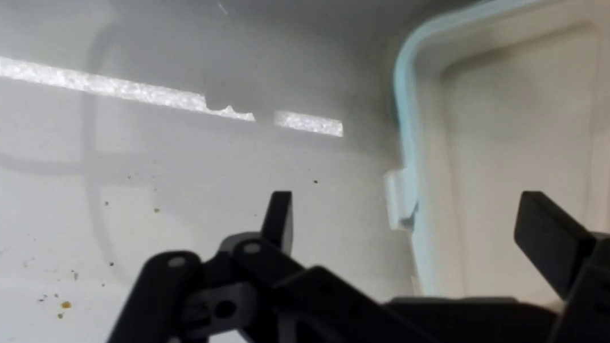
Pixel x=539, y=33 is how far from the camera? Answer: That's 18.8 cm.
Can you tell how far pixel x=161, y=238 is from the camera? Answer: Roughly 21.4 cm from the viewpoint.
Compute the depth of pixel x=145, y=35 in camera coordinates. Answer: Close to 16.9 cm.
Find the depth of pixel x=461, y=36. Answer: 18.4 cm.
Does the camera see pixel x=86, y=189 from a shorter distance than pixel x=289, y=258? Answer: no
